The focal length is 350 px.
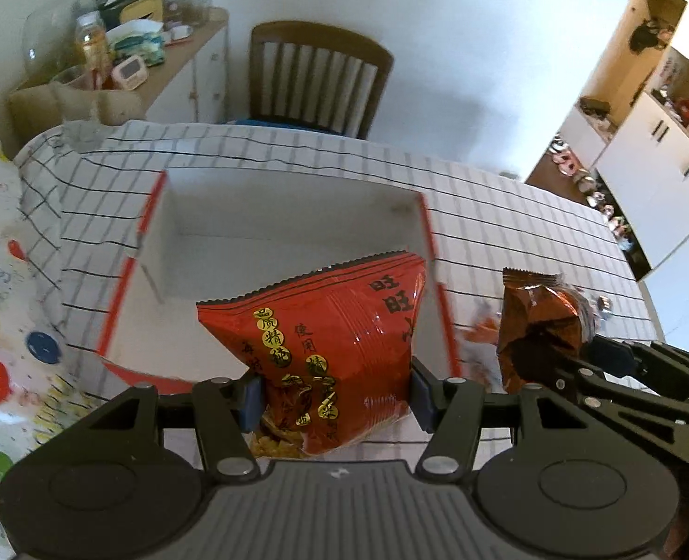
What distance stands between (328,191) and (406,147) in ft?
3.272

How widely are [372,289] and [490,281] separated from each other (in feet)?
1.199

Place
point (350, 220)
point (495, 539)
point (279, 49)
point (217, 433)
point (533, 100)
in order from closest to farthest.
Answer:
1. point (495, 539)
2. point (217, 433)
3. point (350, 220)
4. point (279, 49)
5. point (533, 100)

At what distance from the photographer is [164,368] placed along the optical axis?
29.7 centimetres

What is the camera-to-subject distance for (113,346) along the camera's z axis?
21.1cm

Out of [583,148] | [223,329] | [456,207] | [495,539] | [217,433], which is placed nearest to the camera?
[495,539]

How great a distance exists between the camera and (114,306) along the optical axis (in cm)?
22.1

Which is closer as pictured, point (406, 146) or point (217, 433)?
point (217, 433)

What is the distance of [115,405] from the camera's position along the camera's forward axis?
0.240ft

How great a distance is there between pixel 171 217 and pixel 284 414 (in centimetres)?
29.4

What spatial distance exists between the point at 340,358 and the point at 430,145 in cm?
126.7

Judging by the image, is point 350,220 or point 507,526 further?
point 350,220

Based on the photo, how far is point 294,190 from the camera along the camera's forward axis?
0.342 m

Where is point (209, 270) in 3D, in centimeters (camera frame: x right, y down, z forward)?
(-14.7, -1.1, 36.2)

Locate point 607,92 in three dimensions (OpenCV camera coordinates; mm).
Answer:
(2224, -1573, 1984)

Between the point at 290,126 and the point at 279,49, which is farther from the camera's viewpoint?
the point at 290,126

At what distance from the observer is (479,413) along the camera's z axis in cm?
7.8

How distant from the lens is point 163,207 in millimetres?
305

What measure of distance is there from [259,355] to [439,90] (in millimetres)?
1180

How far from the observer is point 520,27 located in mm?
782

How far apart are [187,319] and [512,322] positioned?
0.966ft

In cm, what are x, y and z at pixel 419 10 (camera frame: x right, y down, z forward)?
(22.4, -79.0, 78.7)

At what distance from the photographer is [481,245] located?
472 mm
